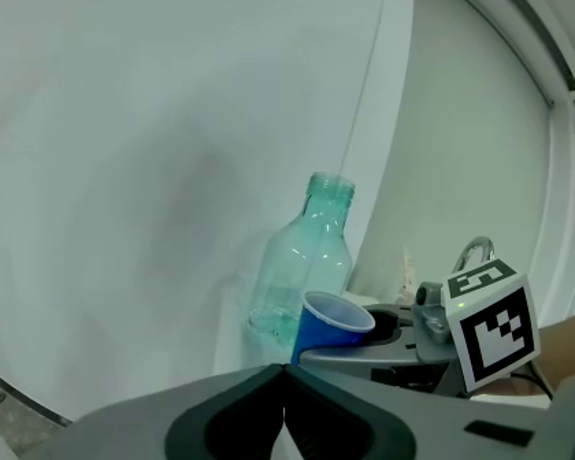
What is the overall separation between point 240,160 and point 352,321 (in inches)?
12.66

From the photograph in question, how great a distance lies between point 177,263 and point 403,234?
0.634 metres

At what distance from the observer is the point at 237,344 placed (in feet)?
0.710

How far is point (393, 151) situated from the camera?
1.925ft

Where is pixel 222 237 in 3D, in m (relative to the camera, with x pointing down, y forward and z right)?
(0.012, 0.377, -0.122)

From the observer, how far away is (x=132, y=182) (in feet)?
1.110

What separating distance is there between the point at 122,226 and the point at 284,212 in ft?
1.042

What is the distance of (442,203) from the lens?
0.642m

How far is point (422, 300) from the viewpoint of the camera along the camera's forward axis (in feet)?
0.511

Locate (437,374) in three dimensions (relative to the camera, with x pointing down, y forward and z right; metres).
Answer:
(0.096, 0.103, 0.106)

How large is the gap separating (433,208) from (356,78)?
48.9 centimetres

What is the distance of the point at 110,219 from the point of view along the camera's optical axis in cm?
33.5

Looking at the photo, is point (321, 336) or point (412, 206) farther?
point (412, 206)

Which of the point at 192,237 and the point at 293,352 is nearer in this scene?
the point at 293,352

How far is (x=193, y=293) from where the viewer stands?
1.236 feet

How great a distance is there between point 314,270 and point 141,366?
0.489 meters

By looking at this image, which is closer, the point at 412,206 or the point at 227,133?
the point at 227,133

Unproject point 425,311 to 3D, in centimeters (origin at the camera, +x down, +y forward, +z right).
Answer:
(6.4, 14.6, 11.6)

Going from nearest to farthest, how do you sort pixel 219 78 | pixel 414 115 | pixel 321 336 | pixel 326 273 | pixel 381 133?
1. pixel 321 336
2. pixel 326 273
3. pixel 219 78
4. pixel 381 133
5. pixel 414 115

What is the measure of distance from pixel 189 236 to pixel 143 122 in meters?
0.240

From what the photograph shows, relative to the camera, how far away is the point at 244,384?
2.85 inches

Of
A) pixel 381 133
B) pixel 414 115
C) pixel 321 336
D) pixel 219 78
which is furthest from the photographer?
pixel 414 115

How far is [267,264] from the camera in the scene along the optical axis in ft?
0.879
